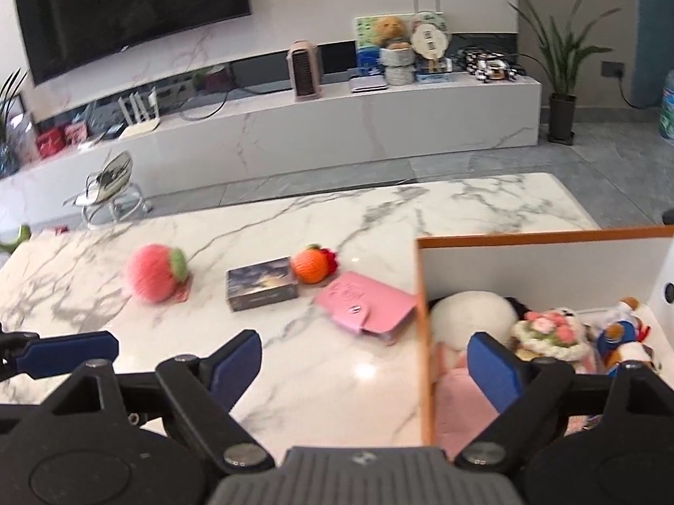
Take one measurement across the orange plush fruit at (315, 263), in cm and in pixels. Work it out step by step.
True size: about 5.7 cm
Opposite edges: (295, 275), (334, 253)
Apparent size = sqrt((334 - 295)^2 + (275 - 253)^2) = 45 px
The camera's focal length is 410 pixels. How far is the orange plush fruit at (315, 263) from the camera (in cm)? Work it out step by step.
Distance = focal length * true size / apparent size = 410 * 5.7 / 45 = 51.9 cm
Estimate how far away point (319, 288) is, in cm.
50.8
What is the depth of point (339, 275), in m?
0.53
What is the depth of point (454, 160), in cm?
168.3
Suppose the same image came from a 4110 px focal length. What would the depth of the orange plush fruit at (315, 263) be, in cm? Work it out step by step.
Distance = focal length * true size / apparent size = 4110 * 5.7 / 45 = 520.6 cm
